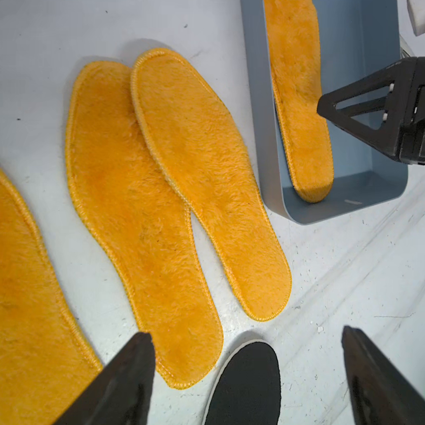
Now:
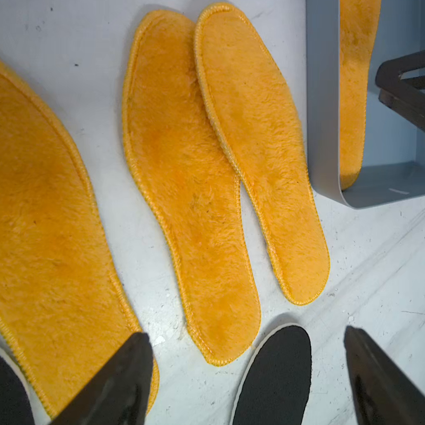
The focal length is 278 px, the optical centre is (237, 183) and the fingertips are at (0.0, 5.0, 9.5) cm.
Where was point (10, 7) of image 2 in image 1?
out of view
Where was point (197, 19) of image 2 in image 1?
[133, 66]
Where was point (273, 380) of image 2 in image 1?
[241, 398]
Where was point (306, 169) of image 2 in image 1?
[257, 191]
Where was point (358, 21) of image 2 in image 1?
[302, 50]
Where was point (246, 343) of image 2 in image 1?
[208, 364]
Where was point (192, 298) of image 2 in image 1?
[148, 326]
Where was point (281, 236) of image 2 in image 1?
[236, 257]
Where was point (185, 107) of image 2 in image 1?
[127, 146]
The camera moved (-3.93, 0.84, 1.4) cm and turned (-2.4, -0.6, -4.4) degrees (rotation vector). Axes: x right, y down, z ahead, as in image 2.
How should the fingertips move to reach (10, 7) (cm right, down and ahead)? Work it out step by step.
Same point in image 1: out of view, so can't triangulate
Depth by eye ≈ 14.0 cm
Right of the camera ≈ -11.5 cm
Down from the camera ≈ -8.3 cm
Offset = (right, down, depth) - fingertips = (-11.5, -8.3, 14.0) - (0.0, 5.0, 9.5) = (-11.5, -13.3, 4.5) cm
Is that point where the fingertips would close? no
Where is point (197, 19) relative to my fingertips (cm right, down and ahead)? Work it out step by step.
Same point in image 1: (133, 66)
Lens distortion: small
Corrected for the turn = (133, 66) rotated by (2.4, 0.6, 4.4) degrees = (144, 45)
Shift in x = 144 - 197 = -53 px
Pixels from centre = 144 - 237 = -93 px
Depth = (focal length × move right - pixels from centre × move ahead) / shift = (278 × (-3.93) - (-93) × 1.4) / (-53) = (-1092.54 - (-130.2)) / (-53) = -962.34 / (-53) = 18.2 cm
Right of the camera ≈ -2.6 cm
Down from the camera ≈ -10.1 cm
Offset = (right, down, depth) - fingertips = (-2.6, -10.1, 18.2) - (0.0, 5.0, 9.5) = (-2.6, -15.1, 8.7) cm
Is that point where the fingertips would close? no
